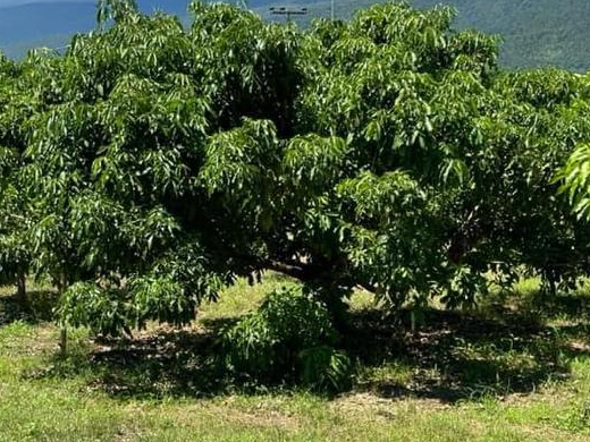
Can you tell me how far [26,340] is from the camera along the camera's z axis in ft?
36.4

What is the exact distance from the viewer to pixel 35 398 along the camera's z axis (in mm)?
8246

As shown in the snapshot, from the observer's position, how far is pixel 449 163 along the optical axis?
847cm

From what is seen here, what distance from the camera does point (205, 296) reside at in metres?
8.44

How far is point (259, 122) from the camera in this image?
27.3ft

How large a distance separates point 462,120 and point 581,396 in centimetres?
279

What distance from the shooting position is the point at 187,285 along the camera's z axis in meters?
8.19

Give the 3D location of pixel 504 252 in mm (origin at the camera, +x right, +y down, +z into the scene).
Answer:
(2451, 368, 10798)

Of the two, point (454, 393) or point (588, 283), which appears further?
point (588, 283)

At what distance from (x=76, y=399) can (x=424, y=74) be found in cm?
460

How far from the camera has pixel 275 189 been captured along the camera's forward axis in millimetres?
8389

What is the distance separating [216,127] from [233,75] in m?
0.52

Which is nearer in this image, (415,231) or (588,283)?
(415,231)

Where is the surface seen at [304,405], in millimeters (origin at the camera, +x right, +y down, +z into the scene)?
(86, 1648, 8130)

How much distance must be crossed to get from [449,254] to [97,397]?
4730 mm

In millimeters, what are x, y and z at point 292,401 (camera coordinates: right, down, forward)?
(-26, 1641, 8245)

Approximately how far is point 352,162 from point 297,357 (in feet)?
6.59

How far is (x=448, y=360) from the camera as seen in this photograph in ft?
32.7

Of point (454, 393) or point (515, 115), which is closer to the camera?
point (454, 393)

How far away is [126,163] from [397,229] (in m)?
2.52

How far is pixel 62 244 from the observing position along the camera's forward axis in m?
8.49

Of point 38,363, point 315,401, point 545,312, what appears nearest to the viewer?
point 315,401

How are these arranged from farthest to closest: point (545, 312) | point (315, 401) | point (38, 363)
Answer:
point (545, 312) > point (38, 363) > point (315, 401)
